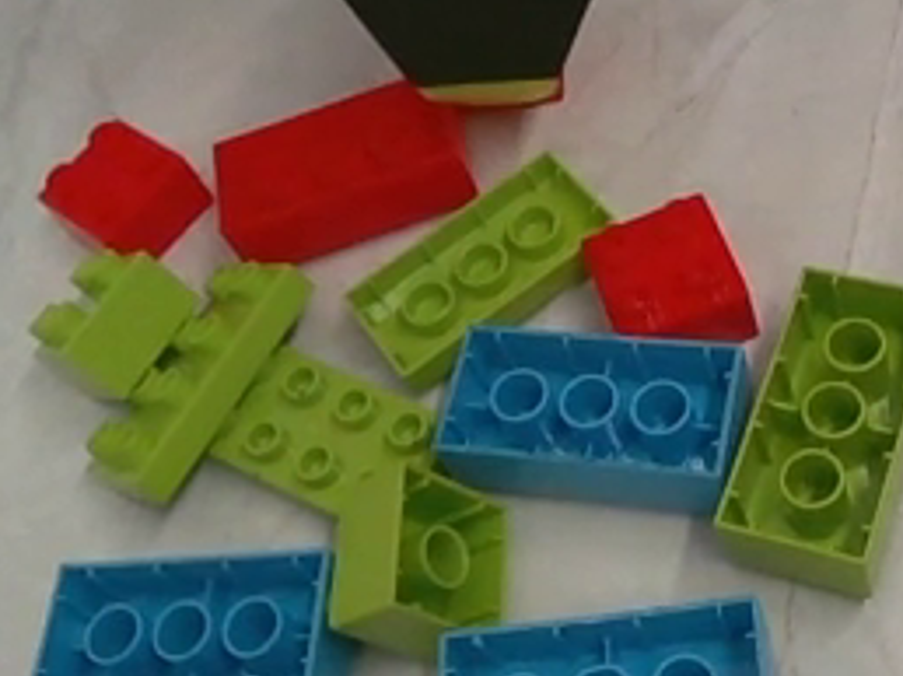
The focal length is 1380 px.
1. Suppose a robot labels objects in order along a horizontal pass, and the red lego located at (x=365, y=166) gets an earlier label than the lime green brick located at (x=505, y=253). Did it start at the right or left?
left
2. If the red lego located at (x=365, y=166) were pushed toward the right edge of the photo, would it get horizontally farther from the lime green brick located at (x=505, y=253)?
no
